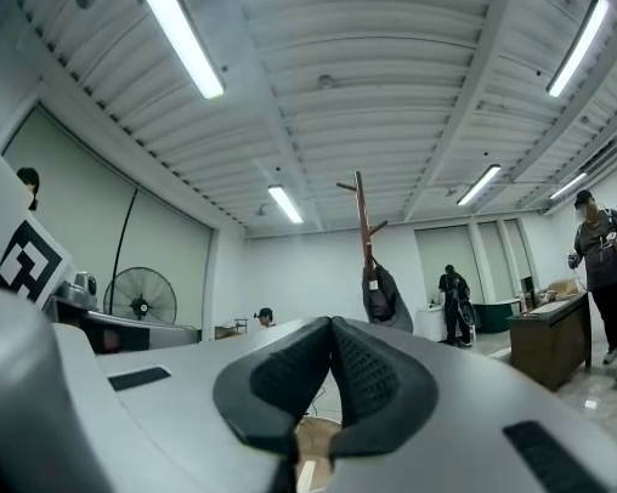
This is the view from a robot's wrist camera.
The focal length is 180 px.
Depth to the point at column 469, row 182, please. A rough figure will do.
3.3 m.
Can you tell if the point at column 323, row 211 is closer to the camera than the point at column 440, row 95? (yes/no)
No.
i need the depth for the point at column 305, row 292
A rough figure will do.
5.3 m.
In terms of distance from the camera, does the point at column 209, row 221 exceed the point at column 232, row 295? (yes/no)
No.
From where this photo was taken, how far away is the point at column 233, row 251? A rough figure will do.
5.3 m.
